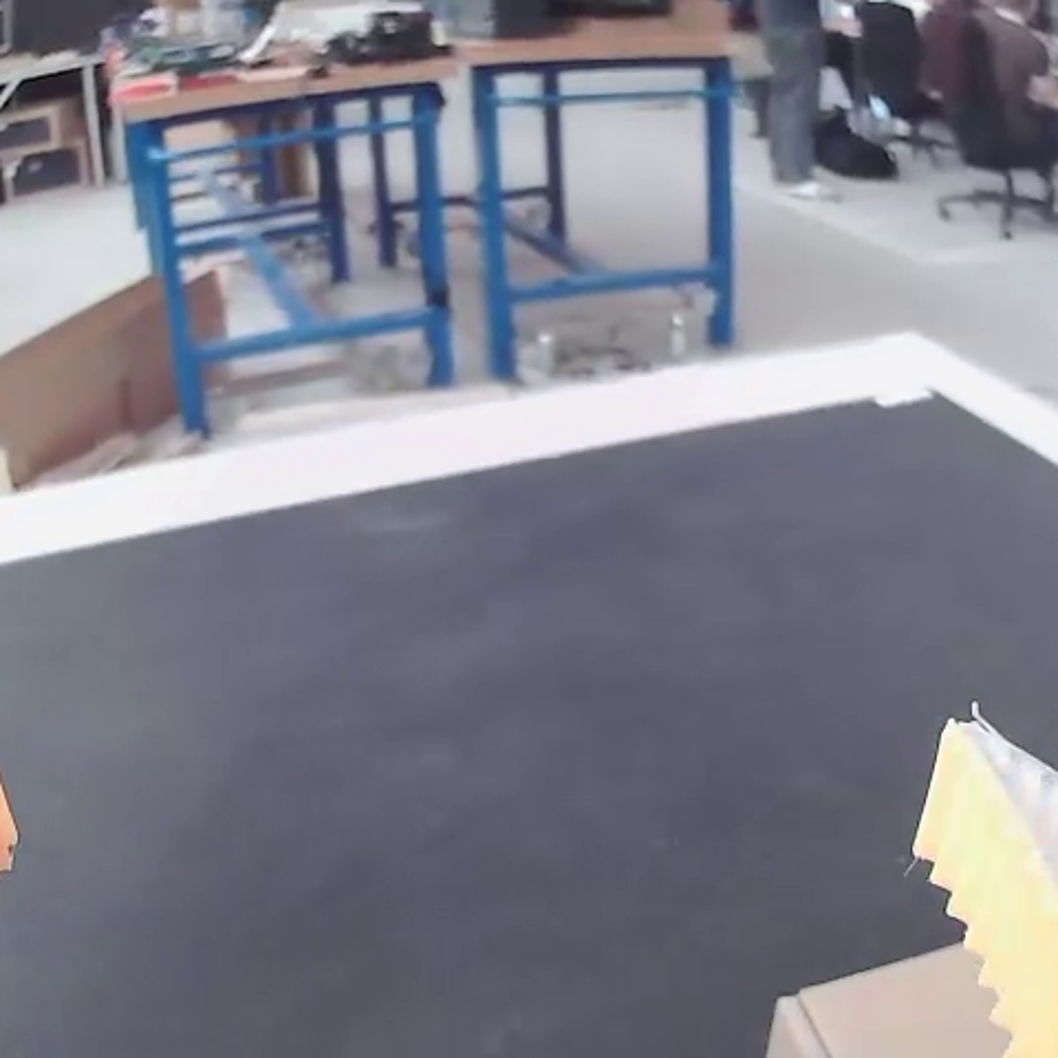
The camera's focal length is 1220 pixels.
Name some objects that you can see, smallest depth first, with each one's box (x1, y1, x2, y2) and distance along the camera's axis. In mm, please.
- blue workbench: [445, 2, 736, 379], 3175 mm
- black office chair: [857, 2, 952, 161], 5392 mm
- blue workbench: [121, 60, 456, 434], 5663 mm
- black backpack: [813, 110, 899, 181], 6039 mm
- cardboard box: [0, 141, 90, 203], 7256 mm

